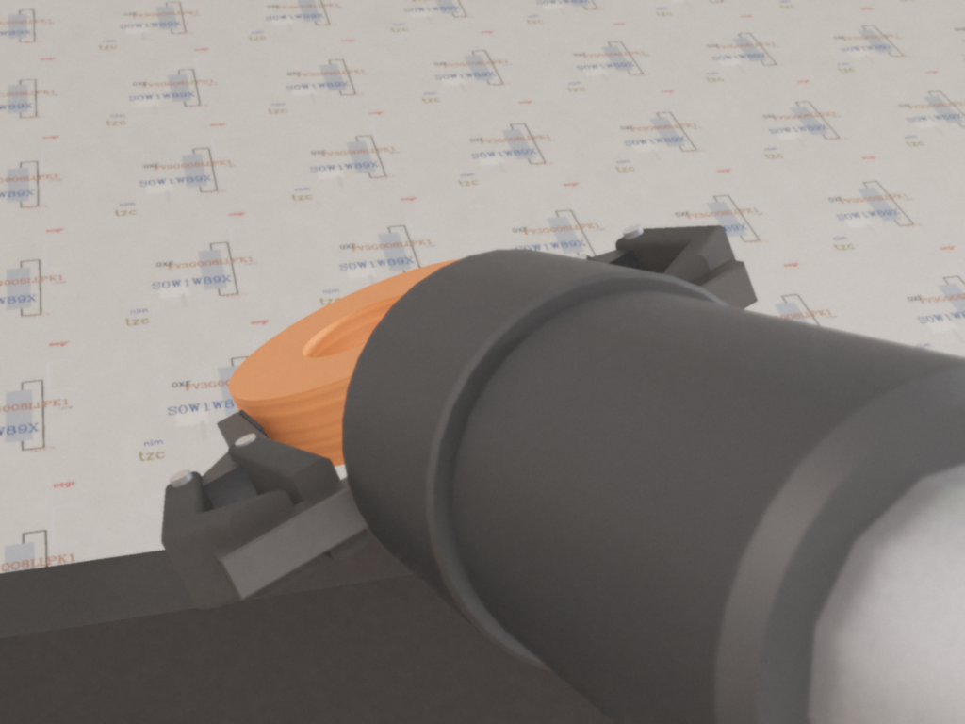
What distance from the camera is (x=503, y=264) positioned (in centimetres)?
23.5

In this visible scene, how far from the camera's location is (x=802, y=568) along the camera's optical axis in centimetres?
13.6

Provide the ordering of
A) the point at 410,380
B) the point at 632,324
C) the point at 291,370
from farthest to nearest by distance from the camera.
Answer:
the point at 291,370, the point at 410,380, the point at 632,324

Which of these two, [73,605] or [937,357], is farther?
[73,605]

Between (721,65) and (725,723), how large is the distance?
2.611m

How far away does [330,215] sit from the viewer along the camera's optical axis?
85.20 inches

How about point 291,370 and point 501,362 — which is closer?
point 501,362

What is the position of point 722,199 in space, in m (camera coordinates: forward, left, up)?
(2.273, -0.400, 0.271)

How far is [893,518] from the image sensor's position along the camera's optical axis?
137mm

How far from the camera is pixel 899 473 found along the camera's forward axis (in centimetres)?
13.9

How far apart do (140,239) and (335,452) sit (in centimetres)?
185.7

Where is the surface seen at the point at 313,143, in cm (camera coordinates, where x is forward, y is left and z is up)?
(232.5, 28.9, 37.2)

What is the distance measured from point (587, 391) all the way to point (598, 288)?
0.036 metres

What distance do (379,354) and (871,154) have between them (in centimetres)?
232.1

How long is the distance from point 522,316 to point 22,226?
2021 millimetres

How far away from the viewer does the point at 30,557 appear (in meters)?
1.589

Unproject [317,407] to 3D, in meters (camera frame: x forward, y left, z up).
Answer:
(0.298, 0.036, -0.010)

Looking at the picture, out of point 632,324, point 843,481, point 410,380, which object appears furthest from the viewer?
point 410,380

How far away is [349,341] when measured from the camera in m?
0.344

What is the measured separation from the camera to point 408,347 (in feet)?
0.747

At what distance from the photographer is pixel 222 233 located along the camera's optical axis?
2.108 meters

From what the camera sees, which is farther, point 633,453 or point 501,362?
point 501,362

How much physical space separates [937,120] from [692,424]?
254.9 cm
